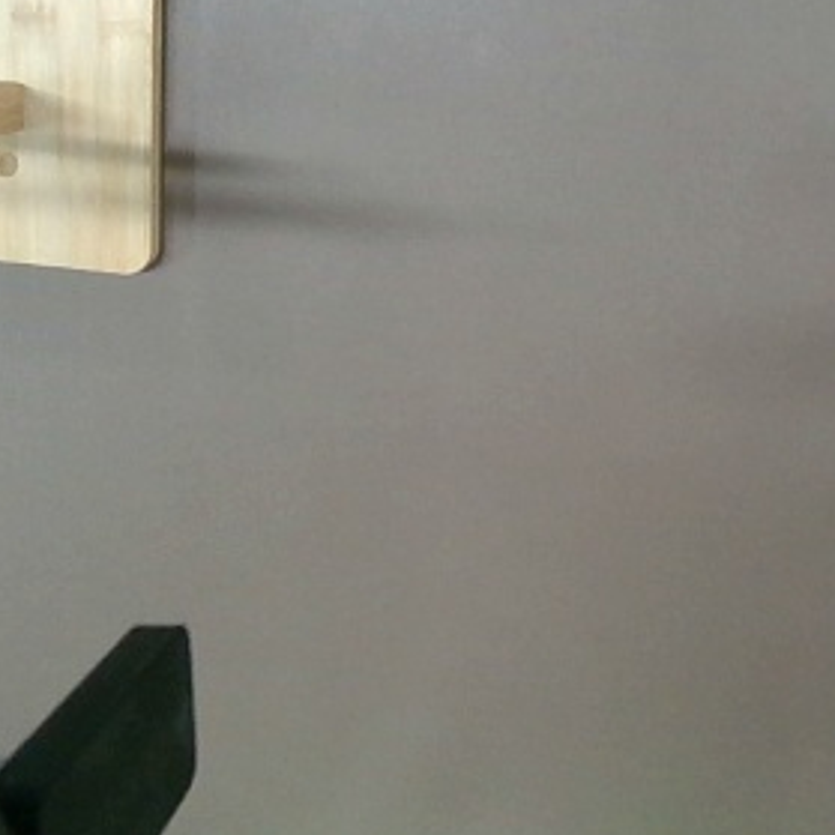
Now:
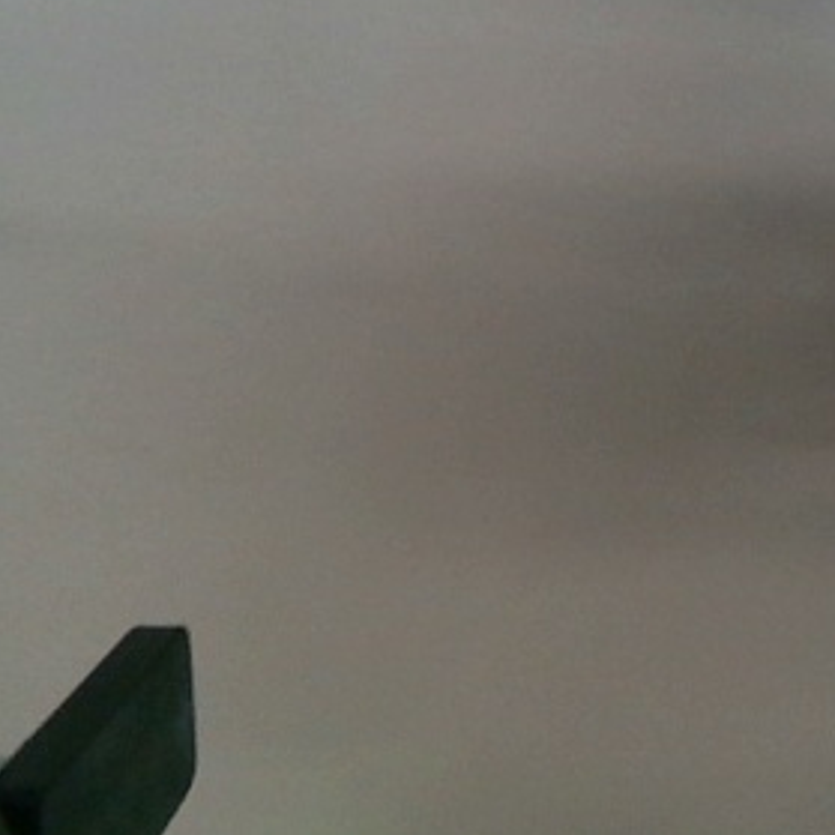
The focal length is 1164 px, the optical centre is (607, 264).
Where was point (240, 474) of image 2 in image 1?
[608, 424]
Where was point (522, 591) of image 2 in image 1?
[827, 550]
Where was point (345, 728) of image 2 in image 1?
[674, 660]
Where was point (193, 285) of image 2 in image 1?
[585, 267]
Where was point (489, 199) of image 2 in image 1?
[813, 207]
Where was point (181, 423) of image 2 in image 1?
[567, 378]
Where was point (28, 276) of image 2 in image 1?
[470, 255]
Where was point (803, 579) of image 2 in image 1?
out of view
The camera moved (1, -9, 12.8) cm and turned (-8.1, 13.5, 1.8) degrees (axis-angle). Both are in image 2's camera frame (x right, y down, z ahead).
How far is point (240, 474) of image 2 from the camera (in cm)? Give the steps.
Same point in image 1: (608, 424)
Lens distortion: small
With the camera's turn undone = (608, 424) rotated by (8.1, -13.5, -1.8) degrees = (332, 264)
Disparity in y = 264 - 474 = -210 px
Pixels from centre = 264 - 264 = 0 px
Depth = (focal length * move down - pixels from centre * move ahead) / disparity = (1164 * (-9) - 0 * 12.8) / (-210) = (-10476 - 0) / (-210) = -10476 / (-210) = 49.9 cm
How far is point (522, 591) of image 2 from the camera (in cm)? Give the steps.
Same point in image 1: (827, 550)
Lens distortion: small
With the camera's turn undone = (827, 550) rotated by (8.1, -13.5, -1.8) degrees = (554, 374)
Disparity in y = 374 - 591 = -217 px
Pixels from centre = 374 - 264 = 110 px
Depth = (focal length * move down - pixels from centre * move ahead) / disparity = (1164 * (-9) - 110 * 12.8) / (-217) = (-10476 - 1408) / (-217) = -11884 / (-217) = 54.8 cm
